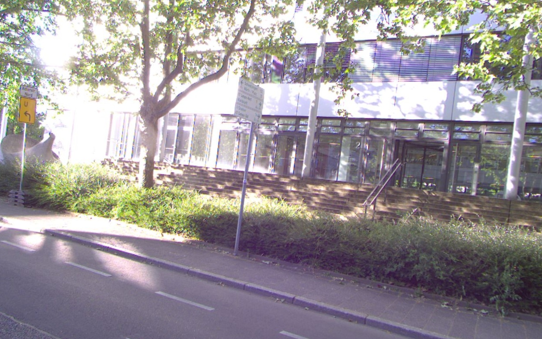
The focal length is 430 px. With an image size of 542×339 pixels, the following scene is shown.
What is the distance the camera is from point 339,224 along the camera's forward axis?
31.9 ft

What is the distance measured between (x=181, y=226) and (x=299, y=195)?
7.43m

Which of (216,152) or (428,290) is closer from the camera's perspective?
(428,290)

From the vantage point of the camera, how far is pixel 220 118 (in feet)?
87.8

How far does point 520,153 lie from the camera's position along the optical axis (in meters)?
15.2

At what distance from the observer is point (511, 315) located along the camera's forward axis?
6.98 metres

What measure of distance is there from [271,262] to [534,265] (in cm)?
452

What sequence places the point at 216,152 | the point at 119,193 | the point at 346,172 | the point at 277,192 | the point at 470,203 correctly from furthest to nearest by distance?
1. the point at 216,152
2. the point at 346,172
3. the point at 277,192
4. the point at 470,203
5. the point at 119,193

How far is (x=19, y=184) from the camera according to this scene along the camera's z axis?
13.3 m

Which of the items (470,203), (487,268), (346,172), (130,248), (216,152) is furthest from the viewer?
(216,152)

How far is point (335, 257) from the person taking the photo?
849cm

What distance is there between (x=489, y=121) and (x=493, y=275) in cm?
1359

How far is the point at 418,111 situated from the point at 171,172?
38.8 ft

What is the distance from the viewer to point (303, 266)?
8.67m

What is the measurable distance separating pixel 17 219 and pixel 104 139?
20986 millimetres

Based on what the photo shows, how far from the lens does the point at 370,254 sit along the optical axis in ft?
27.0

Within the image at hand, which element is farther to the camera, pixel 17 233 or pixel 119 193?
pixel 119 193

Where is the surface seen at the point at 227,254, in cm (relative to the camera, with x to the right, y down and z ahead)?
(-94, 175, 913)

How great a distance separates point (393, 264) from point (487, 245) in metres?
1.63

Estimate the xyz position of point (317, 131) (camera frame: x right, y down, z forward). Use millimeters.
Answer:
(2383, -1920, 22937)

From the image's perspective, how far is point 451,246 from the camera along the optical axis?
26.5 ft

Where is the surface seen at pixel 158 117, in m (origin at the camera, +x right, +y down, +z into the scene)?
(-3.08, -1.36, 11.71)

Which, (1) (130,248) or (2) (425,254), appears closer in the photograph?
(2) (425,254)
